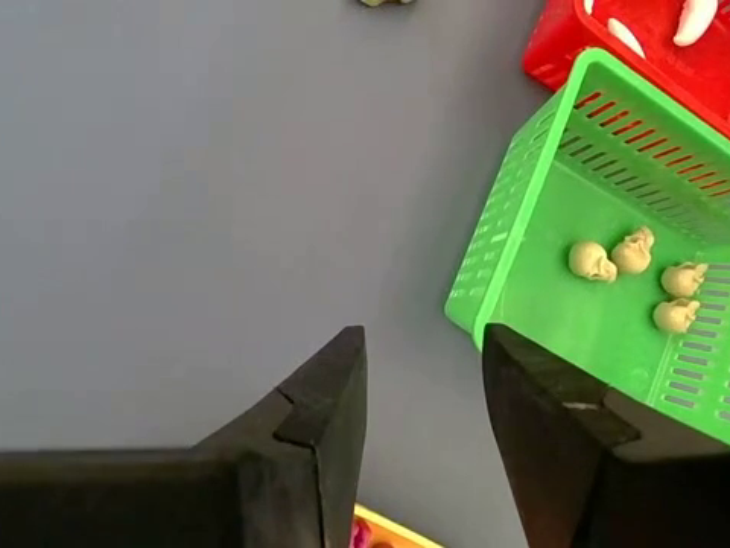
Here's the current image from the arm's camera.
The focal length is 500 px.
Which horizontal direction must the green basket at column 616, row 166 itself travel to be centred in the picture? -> left
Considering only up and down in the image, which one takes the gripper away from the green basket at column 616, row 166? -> down
